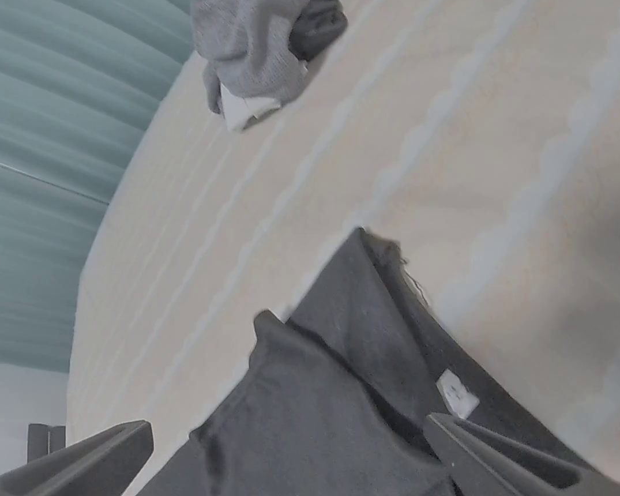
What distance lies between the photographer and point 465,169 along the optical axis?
5.94 inches

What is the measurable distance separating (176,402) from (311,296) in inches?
8.09

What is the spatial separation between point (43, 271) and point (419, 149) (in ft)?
6.681

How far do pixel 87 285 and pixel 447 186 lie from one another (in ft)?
4.253

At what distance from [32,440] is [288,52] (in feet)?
8.434

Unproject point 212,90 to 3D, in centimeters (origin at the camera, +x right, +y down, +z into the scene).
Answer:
(-13.2, -22.4, 38.2)

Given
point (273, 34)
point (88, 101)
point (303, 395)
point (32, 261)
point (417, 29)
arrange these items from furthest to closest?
point (32, 261)
point (88, 101)
point (273, 34)
point (417, 29)
point (303, 395)

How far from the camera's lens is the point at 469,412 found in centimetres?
11.0

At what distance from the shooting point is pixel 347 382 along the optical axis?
15.2cm

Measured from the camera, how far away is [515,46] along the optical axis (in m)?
0.146

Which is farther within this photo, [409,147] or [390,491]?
[409,147]

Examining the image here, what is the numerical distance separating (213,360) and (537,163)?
26.9 cm

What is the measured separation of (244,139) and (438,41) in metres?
0.230

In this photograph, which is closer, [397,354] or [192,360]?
[397,354]

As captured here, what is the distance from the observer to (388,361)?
14.4cm

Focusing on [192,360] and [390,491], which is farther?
[192,360]

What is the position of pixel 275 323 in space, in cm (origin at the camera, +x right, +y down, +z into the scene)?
(-2.3, 5.0, 19.5)

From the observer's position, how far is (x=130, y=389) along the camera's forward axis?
14.36 inches

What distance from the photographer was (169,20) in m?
1.060

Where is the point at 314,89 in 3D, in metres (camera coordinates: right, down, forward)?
(0.006, -0.153, 0.274)

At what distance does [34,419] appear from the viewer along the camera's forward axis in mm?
1418

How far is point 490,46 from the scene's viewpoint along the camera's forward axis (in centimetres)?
15.8

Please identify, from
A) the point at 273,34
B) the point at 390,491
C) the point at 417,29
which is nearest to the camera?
the point at 390,491
